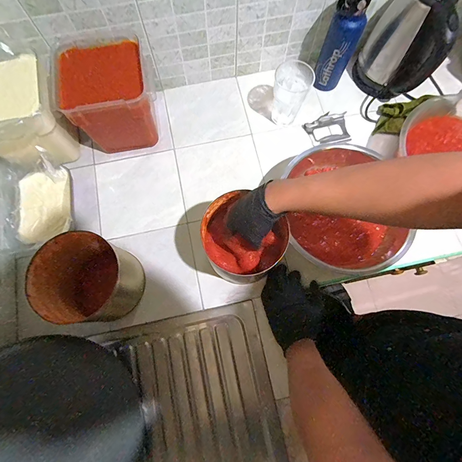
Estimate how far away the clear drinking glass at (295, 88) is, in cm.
67.6
